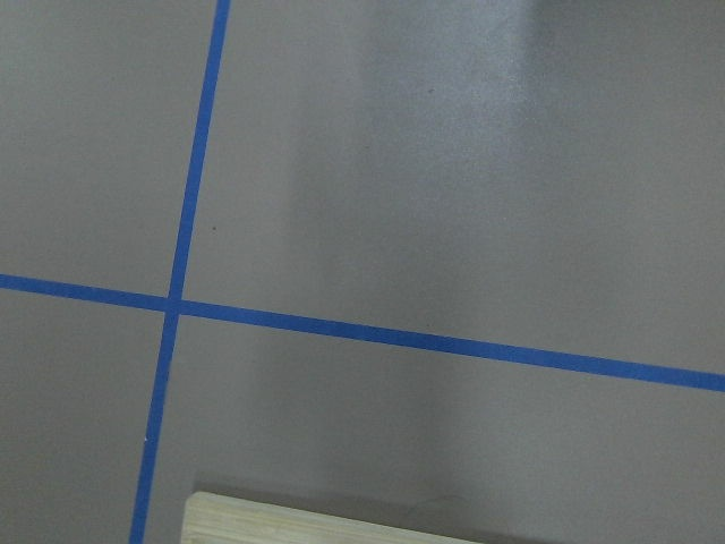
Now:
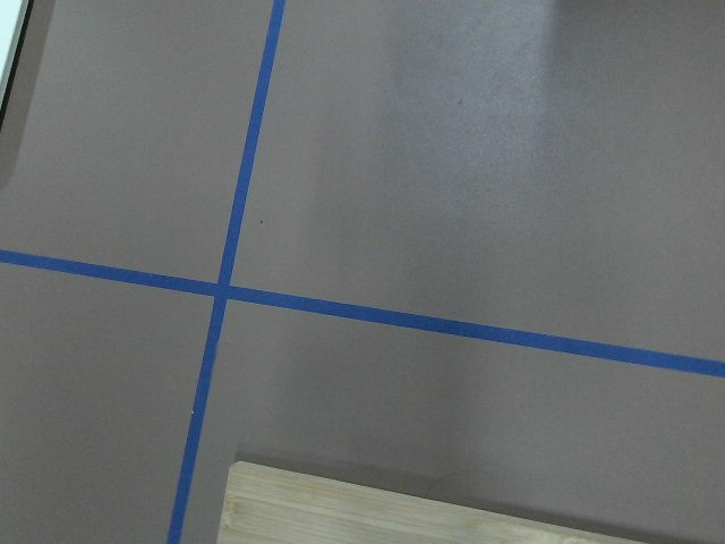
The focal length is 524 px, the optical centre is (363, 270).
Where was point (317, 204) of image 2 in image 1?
[275, 207]
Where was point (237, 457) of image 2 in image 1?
[195, 487]
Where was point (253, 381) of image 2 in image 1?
[210, 404]
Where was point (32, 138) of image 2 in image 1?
out of view
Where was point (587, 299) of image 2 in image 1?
[572, 308]
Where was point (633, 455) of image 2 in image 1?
[623, 476]
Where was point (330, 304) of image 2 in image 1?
[292, 318]
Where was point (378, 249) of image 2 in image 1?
[344, 257]
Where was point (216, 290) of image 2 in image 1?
[167, 305]
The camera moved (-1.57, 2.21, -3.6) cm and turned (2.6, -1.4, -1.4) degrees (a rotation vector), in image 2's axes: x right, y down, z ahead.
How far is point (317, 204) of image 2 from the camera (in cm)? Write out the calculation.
Match in image 1: (275, 207)
Lens distortion: small
With the camera's turn undone = (275, 207) rotated by (-2.6, 1.4, 1.4) degrees = (290, 229)
Disparity in x = 290 - 317 = -27 px
Pixels from centre = 290 - 363 = -73 px
Depth = (focal length × move right - pixels from centre × move ahead) / disparity = (524 × (-1.57) - (-73) × (-3.6)) / (-27) = (-822.68 - 262.8) / (-27) = -1085.48 / (-27) = 40.2 cm
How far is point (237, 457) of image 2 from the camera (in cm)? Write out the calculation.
Match in image 1: (195, 487)
Lens distortion: small
With the camera's turn undone = (195, 487) rotated by (-2.6, 1.4, 1.4) degrees = (200, 509)
Disparity in y = 509 - 457 = 52 px
Pixels from centre = 509 - 270 = 239 px
Depth = (focal length × move down - pixels from centre × move ahead) / disparity = (524 × 2.21 - 239 × (-3.6)) / 52 = (1158.04 - (-860.4)) / 52 = 2018.44 / 52 = 38.8 cm
